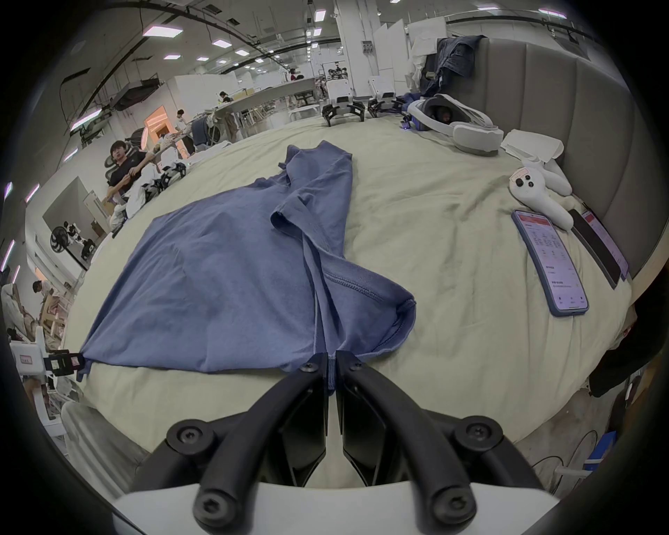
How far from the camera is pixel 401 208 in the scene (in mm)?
236

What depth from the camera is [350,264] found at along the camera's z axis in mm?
164

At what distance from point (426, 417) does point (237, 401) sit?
15.3 cm

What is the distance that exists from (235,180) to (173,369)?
1.389 ft

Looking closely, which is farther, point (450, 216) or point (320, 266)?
point (450, 216)

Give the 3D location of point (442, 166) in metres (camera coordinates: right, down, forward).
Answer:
(0.193, -0.182, 0.292)

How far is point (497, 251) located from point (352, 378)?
0.677ft

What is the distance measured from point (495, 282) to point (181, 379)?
13.08 inches

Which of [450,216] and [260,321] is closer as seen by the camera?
[260,321]

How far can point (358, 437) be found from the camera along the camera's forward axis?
2.64 inches

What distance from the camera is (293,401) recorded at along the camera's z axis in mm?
62

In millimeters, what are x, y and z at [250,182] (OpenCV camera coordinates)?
(-185, -186, 380)

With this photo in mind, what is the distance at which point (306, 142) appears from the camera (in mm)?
495

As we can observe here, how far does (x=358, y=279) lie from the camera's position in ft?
0.510

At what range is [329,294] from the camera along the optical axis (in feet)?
0.538

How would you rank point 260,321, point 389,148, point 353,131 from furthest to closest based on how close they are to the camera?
point 353,131
point 389,148
point 260,321

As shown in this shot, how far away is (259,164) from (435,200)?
1.430 ft

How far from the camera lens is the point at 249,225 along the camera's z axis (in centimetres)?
24.3

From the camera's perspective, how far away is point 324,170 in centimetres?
30.5

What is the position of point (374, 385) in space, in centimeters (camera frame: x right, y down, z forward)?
(1.6, 4.7, 7.0)

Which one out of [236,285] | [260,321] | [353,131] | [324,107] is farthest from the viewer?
[324,107]

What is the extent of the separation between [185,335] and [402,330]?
0.724 feet

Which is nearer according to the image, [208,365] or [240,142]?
[208,365]
